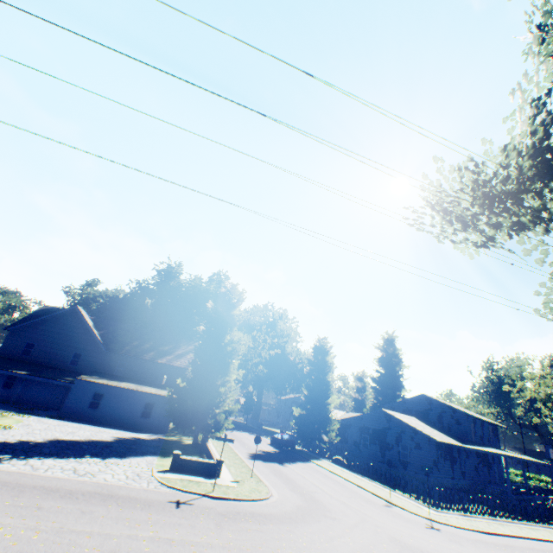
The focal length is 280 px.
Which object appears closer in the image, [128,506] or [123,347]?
[128,506]

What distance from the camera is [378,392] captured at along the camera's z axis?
194ft

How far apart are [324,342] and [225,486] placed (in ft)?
103

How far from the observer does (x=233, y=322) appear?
29.3 m

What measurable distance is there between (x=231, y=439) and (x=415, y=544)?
30.4 ft

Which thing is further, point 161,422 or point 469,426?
point 469,426

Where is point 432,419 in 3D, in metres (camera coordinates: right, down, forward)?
(21.42, 19.64, 37.97)

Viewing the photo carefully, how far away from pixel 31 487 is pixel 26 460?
339 cm

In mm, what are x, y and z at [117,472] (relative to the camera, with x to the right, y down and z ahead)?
(-7721, 9478, 13391)

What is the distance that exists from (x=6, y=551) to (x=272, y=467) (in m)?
19.4

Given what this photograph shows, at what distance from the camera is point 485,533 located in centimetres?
1592

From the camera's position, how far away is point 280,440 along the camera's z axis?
35750 millimetres

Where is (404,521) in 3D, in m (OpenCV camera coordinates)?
(6.96, 13.30, 15.01)

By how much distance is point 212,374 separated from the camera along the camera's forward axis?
25.6 m

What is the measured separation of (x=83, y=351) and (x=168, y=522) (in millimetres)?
30523

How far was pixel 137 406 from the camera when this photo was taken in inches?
1123

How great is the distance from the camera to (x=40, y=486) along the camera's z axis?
33.7ft

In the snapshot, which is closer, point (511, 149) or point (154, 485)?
point (511, 149)

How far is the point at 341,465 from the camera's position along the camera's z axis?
30.3 metres

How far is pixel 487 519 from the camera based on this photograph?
62.1 feet

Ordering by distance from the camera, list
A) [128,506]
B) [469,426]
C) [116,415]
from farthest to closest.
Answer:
[469,426] > [116,415] > [128,506]

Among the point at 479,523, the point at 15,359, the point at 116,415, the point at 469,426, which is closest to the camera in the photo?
the point at 479,523

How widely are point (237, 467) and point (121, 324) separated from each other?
28803mm
